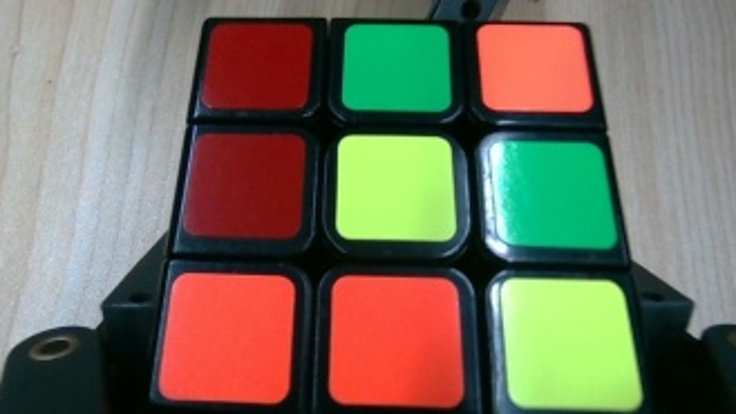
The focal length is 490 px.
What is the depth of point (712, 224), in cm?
11.9
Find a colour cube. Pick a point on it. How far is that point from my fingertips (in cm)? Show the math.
Where the fingertips would meet: at (359, 241), depth ≈ 10.8 cm
Colour cube: at (399, 287), depth ≈ 5.3 cm
Forward = object depth - fingertip depth = 5.3 - 10.8 = -5.5 cm
Right of the fingertips ≈ 0.2 cm
Down from the fingertips ≈ 0.7 cm
Distance = √(forward² + right² + down²) = √((-5.5)² + 0.2² + 0.7²) = 5.5 cm
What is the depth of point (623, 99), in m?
0.131
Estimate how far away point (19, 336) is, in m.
0.113
